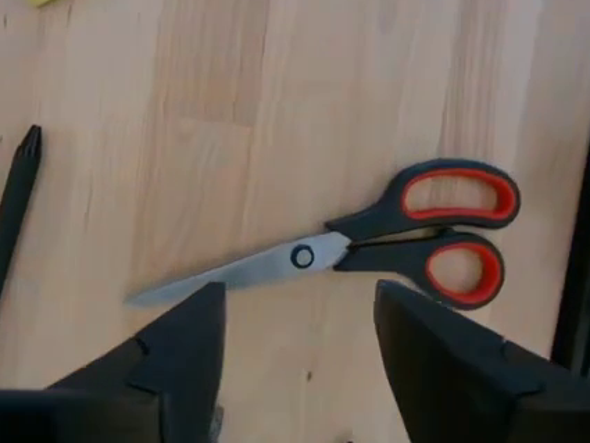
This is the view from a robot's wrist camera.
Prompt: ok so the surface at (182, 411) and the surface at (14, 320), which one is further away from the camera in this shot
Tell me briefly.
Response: The surface at (14, 320), by depth.

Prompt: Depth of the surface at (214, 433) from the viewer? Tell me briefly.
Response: Estimated at 0.206 m.

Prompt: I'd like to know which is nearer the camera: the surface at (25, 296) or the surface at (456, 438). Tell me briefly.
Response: Looks like the surface at (456, 438).

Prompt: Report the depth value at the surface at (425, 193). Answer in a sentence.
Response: The surface at (425, 193) sits about 0.229 m away.

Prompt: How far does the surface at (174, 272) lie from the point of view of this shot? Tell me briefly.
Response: Somewhere near 0.195 m.

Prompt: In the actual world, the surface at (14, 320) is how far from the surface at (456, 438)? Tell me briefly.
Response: approx 0.175 m

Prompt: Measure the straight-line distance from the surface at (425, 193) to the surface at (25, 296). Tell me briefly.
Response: Roughly 0.189 m in a straight line.

